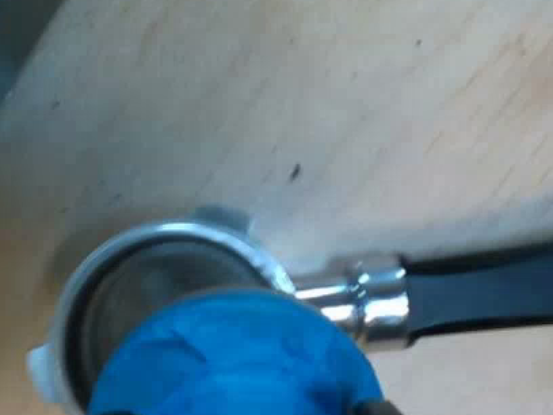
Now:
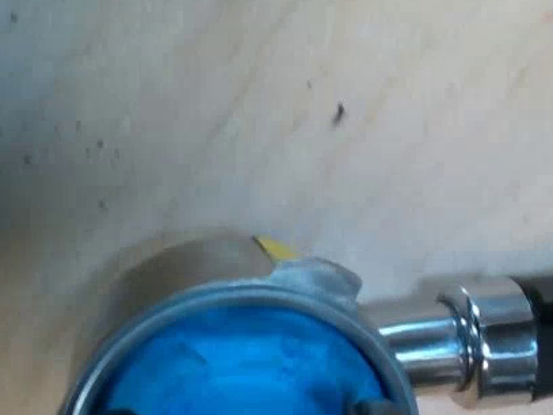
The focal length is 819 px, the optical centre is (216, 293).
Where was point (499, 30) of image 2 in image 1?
[416, 110]
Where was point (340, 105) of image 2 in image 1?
[298, 164]
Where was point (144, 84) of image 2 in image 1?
[149, 155]
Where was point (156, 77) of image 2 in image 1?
[158, 150]
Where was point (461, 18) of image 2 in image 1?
[386, 102]
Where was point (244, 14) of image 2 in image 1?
[223, 102]
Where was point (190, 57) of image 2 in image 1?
[183, 135]
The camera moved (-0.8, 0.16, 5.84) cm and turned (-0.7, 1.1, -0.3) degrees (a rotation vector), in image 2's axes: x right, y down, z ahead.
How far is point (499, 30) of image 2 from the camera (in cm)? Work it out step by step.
In image 1: (416, 110)
Lens distortion: small
With the camera's turn undone = (416, 110) rotated by (0.7, -1.1, 0.3) degrees = (401, 101)
Parallax in x = 401 - 499 = -98 px
Pixels from centre = 401 - 216 = 185 px
Depth = (focal length × move right - pixels from centre × move ahead) / parallax = (819 × (-0.8) - 185 × 5.84) / (-98) = (-655.2 - 1080.4) / (-98) = -1735.6 / (-98) = 17.7 cm
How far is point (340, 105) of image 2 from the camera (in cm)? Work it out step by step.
In image 1: (298, 164)
Lens distortion: small
With the camera's turn undone = (298, 164) rotated by (0.7, -1.1, 0.3) degrees = (283, 154)
Parallax in x = 283 - 340 = -57 px
Pixels from centre = 283 - 216 = 67 px
Depth = (focal length × move right - pixels from centre × move ahead) / parallax = (819 × (-0.8) - 67 × 5.84) / (-57) = (-655.2 - 391.28) / (-57) = -1046.48 / (-57) = 18.4 cm
